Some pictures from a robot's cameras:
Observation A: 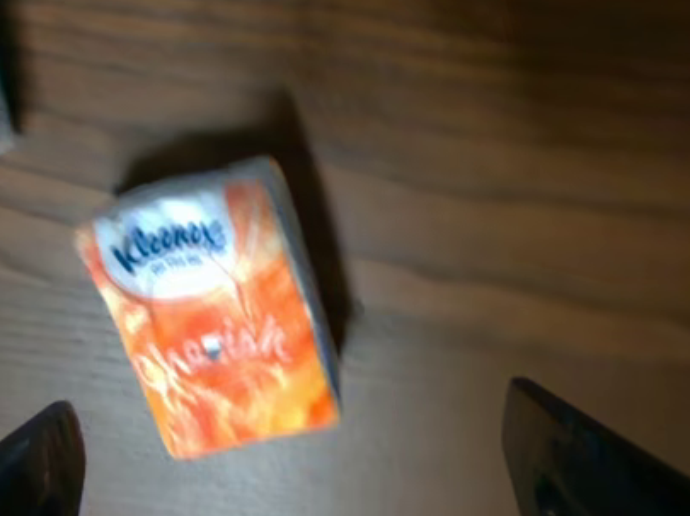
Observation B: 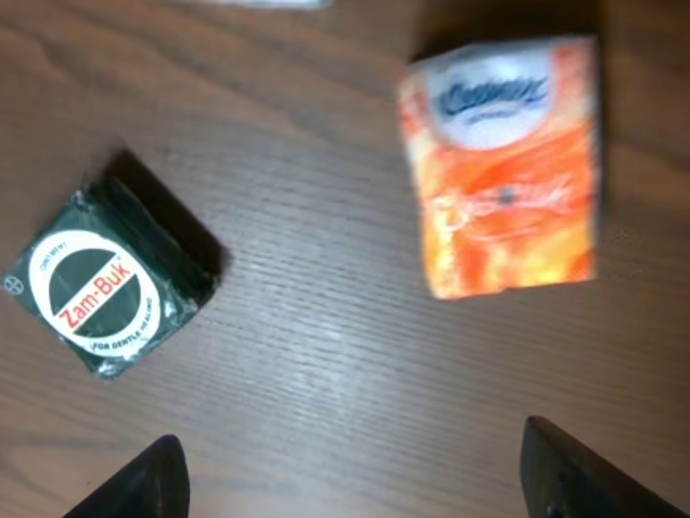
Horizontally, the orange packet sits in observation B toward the right.
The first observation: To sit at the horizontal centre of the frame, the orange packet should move right.
